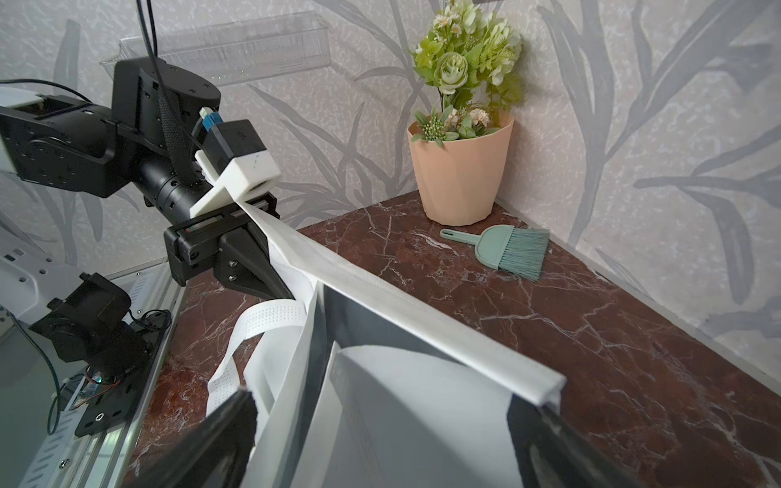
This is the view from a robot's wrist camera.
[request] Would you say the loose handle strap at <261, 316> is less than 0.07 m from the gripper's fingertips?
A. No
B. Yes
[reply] A
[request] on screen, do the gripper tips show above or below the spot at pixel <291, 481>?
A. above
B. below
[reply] A
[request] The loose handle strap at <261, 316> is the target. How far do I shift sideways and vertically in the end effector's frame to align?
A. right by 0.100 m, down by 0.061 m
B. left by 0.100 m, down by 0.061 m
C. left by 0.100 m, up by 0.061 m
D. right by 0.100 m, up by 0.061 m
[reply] B
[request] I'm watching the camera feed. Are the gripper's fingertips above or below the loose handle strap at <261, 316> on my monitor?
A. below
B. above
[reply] A
